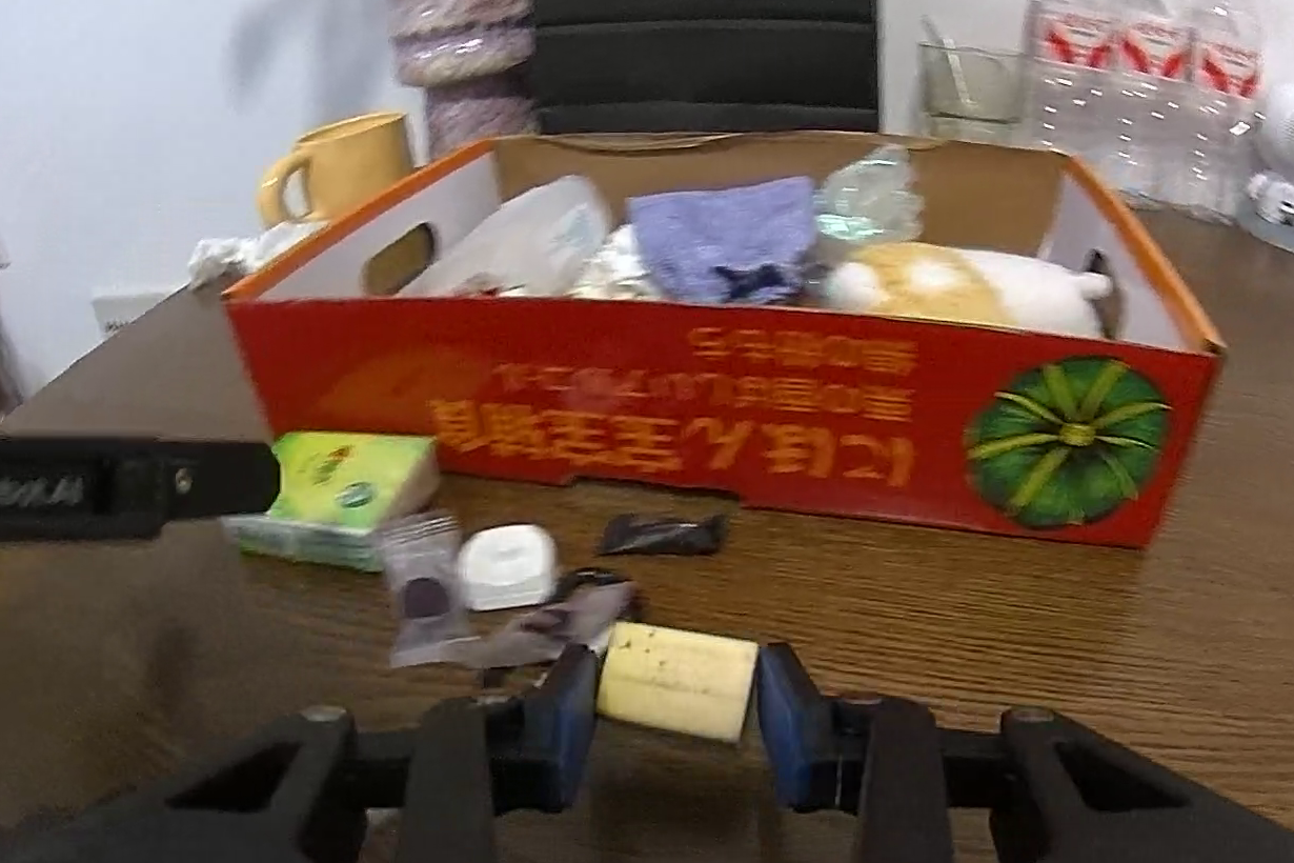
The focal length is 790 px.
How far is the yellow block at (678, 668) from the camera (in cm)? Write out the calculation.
Physical size ≈ 1.9 cm
Edge pixels: (667, 729), (685, 631)
Apparent size = √((685 - 667)² + (729 - 631)²) = 100 px
Distance from the camera = focal length × physical size / apparent size = 790 × 1.9 / 100 = 15.0 cm
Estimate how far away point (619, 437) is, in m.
0.241
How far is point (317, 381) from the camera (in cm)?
26.1
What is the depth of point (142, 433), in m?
0.327
